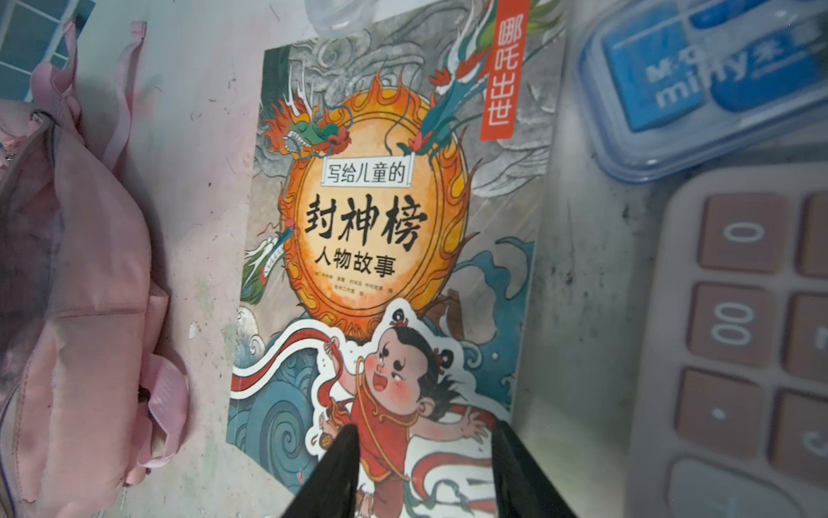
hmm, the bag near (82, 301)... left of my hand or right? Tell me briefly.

My answer: left.

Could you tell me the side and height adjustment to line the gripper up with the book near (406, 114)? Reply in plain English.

0.005 m to the left and 0.087 m up, then it's aligned.

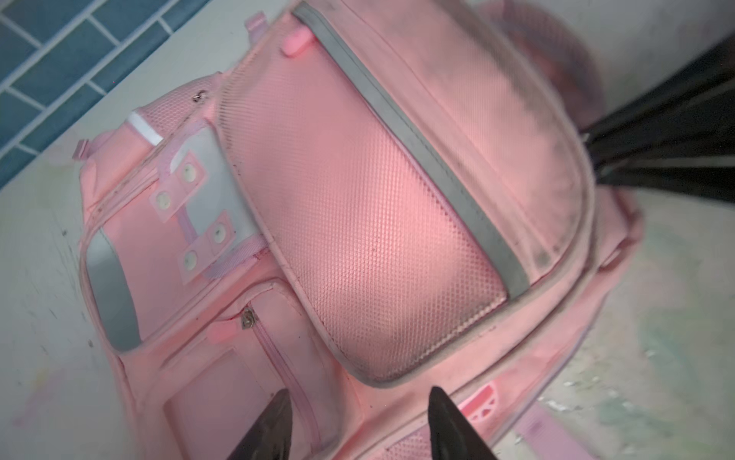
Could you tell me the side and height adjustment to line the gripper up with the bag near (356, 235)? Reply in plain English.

0.000 m to the right and 0.031 m up, then it's aligned.

